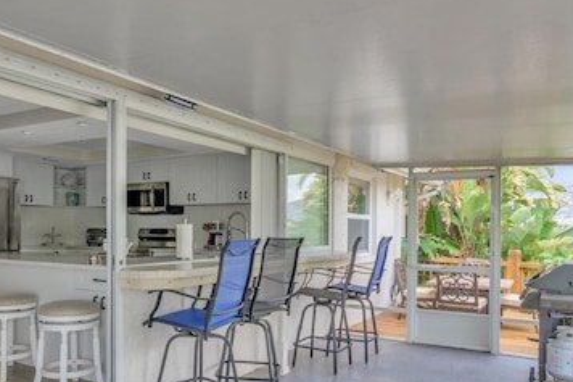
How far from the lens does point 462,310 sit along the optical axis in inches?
232

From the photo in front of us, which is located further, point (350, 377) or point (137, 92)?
point (350, 377)

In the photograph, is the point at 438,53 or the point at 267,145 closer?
the point at 438,53

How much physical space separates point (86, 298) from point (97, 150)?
341cm

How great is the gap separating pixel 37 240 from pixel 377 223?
5.03m

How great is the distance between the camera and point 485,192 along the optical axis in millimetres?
6170

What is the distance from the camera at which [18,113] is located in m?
4.53

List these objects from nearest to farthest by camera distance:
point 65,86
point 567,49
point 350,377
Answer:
point 567,49 → point 65,86 → point 350,377

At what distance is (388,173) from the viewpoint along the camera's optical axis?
8.20 metres

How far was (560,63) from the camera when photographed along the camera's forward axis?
2474mm

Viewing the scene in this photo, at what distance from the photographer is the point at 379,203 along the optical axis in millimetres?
7822

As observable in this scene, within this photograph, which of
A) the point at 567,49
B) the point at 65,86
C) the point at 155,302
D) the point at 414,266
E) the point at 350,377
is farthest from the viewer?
the point at 414,266

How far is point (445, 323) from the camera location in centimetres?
593

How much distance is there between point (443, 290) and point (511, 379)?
1.52 m

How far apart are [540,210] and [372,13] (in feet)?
21.0

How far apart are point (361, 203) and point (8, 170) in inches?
188

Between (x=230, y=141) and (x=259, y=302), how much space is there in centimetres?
152

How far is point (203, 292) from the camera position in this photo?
3773mm

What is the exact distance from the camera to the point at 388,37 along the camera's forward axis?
7.01 feet

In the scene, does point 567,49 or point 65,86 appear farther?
point 65,86

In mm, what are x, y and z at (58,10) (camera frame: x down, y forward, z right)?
(-662, 1834, -845)

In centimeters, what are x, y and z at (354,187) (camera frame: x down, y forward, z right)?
(-3, 698, 91)

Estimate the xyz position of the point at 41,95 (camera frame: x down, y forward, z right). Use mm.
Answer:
(-569, 2949, -1486)
